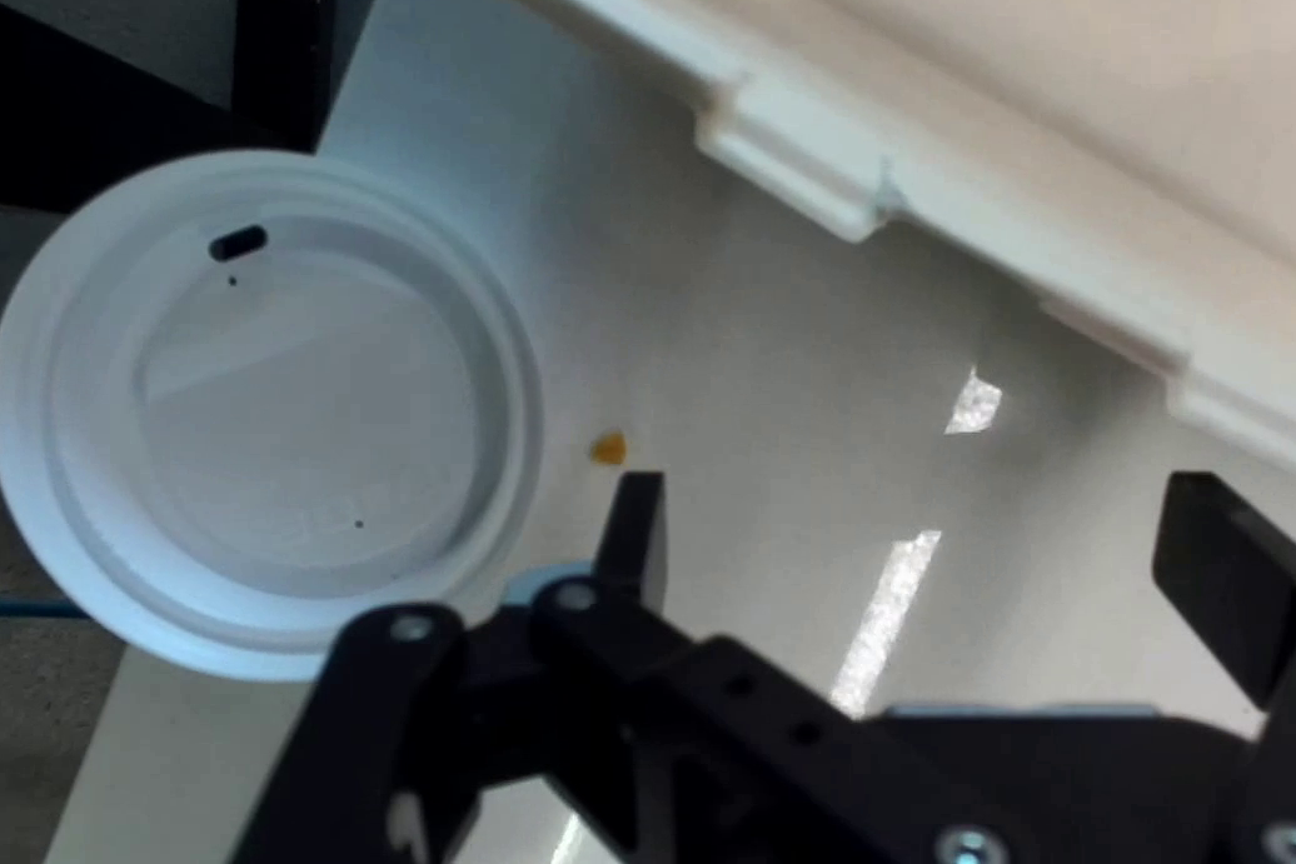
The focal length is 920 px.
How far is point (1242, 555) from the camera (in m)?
0.134
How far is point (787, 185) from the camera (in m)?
0.141
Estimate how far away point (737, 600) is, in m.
0.190
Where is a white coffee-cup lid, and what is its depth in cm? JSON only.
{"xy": [307, 394], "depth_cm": 17.7}
